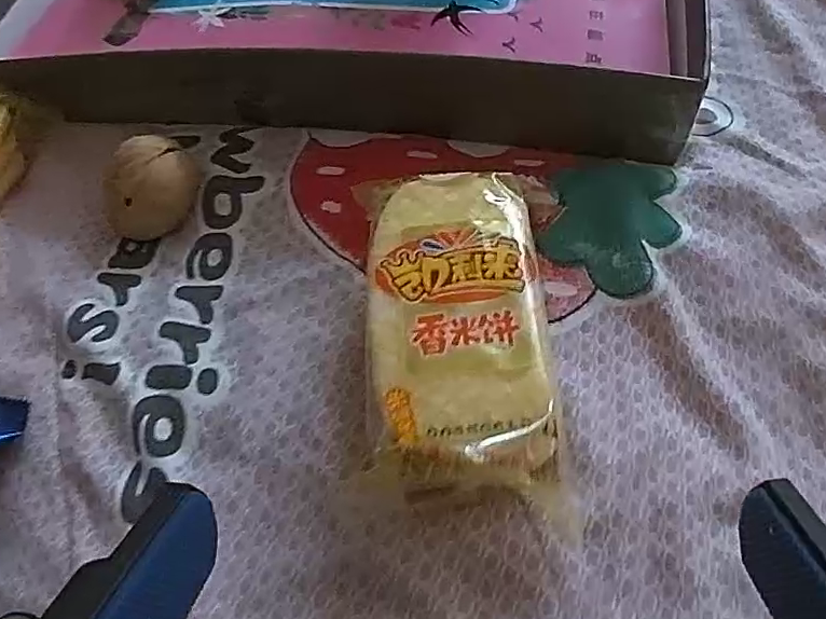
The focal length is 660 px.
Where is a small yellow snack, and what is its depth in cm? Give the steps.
Position in the image: (462, 375)
Opposite edges: (368, 340), (545, 337)
Apparent span = √((545 − 368)² + (340 − 337)²) = 177 px
Actual span ≈ 3.7 cm
Depth = focal length × actual span ÷ apparent span = 660 × 3.7 ÷ 177 = 13.8 cm
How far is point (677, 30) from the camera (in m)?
0.211
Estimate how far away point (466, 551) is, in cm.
13.2
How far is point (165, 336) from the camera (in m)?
0.167
